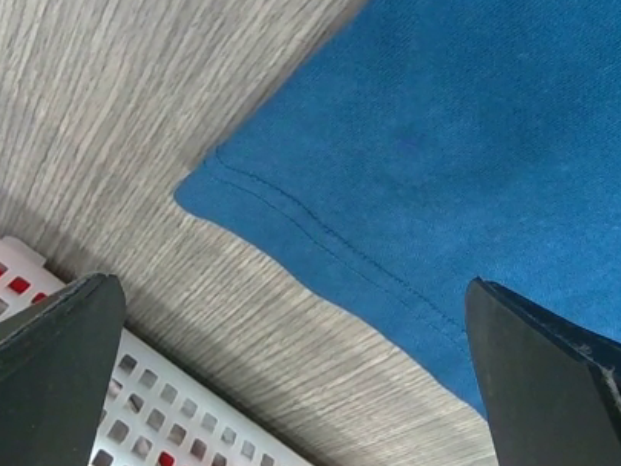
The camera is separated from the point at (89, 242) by 0.240 m.
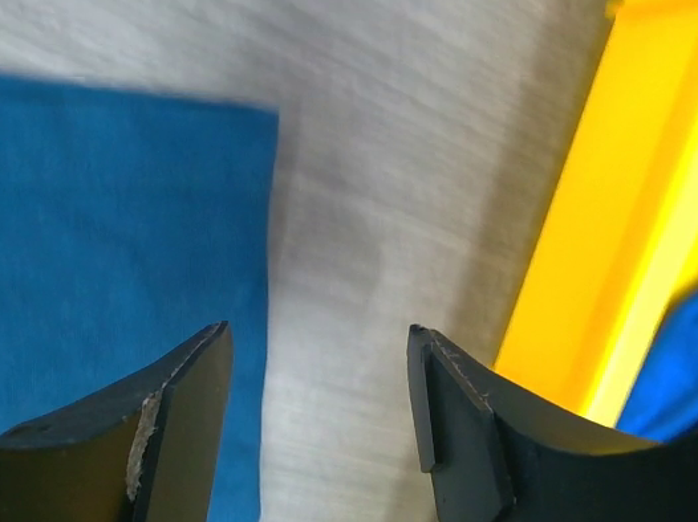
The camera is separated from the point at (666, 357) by 0.205 m.
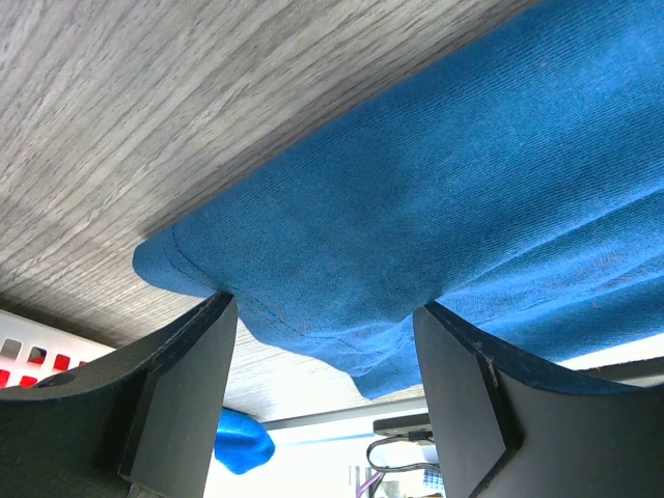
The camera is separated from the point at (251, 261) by 0.130 m.
